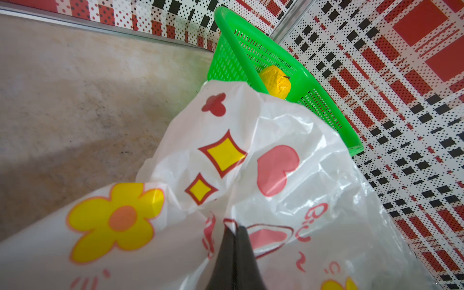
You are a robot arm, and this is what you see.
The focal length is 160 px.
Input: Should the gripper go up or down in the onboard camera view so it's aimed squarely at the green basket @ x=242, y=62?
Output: up
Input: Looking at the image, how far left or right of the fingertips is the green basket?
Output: 0.010 meters to the right
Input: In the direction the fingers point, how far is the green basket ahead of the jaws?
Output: 0.144 meters
